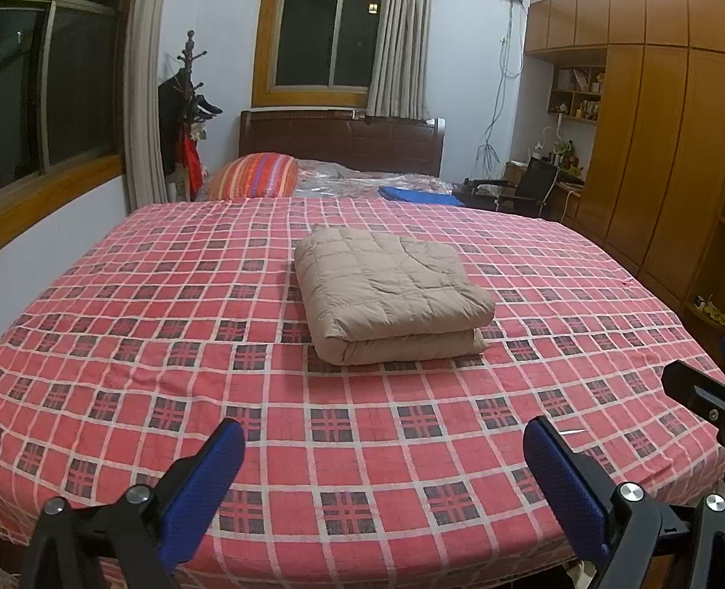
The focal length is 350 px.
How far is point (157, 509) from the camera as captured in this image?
6.4cm

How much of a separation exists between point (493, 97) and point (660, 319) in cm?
316.7

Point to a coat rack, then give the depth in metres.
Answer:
(191,86), 2.202 metres

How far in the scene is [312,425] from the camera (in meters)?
0.331

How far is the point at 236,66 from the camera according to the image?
2.690 metres

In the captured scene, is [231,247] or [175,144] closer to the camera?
[231,247]

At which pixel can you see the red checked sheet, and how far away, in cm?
(440,444), 32.2 cm

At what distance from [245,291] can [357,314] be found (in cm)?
24.4

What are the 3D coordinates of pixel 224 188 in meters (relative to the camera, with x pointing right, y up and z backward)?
(-0.762, 0.590, -1.753)

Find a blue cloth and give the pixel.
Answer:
[416, 195]

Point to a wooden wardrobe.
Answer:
[665, 105]

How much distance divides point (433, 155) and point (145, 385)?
3313 millimetres

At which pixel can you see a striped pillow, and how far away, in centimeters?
(255,176), 181.4 centimeters

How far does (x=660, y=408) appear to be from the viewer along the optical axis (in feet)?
1.201

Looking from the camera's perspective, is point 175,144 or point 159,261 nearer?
point 159,261

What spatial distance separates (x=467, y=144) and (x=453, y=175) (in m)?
0.369

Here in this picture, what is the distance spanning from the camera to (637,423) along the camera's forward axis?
0.344 metres

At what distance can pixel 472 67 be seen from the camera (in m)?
2.770

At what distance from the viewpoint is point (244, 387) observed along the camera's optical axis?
1.198 feet

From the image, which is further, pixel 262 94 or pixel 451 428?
pixel 262 94

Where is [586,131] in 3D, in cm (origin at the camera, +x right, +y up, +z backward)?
(212.1, 164.0, -257.4)

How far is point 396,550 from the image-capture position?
0.223 metres

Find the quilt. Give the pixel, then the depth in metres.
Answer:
(393,296), 0.407 metres
